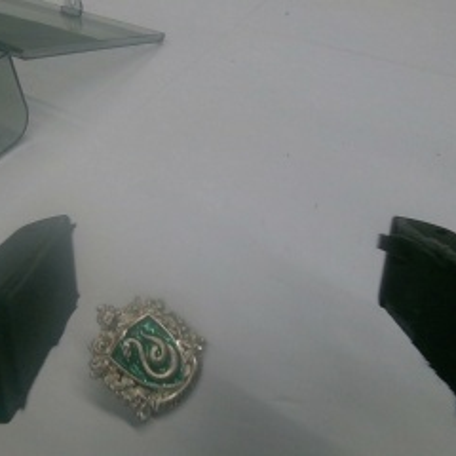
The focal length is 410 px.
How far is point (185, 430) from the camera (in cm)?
12.7
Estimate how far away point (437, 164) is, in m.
0.208
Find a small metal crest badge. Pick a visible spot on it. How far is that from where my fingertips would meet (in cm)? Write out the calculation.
Where the fingertips would meet: at (227, 251), depth ≈ 11.2 cm
Small metal crest badge: at (147, 346), depth ≈ 13.3 cm
Forward = object depth − fingertip depth = 13.3 − 11.2 = 2.1 cm
Right of the fingertips ≈ -2.4 cm
Down from the fingertips ≈ 3.2 cm
Straight-line distance = √(forward² + right² + down²) = √(2.1² + (-2.4)² + 3.2²) = 4.5 cm
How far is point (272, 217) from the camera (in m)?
0.183
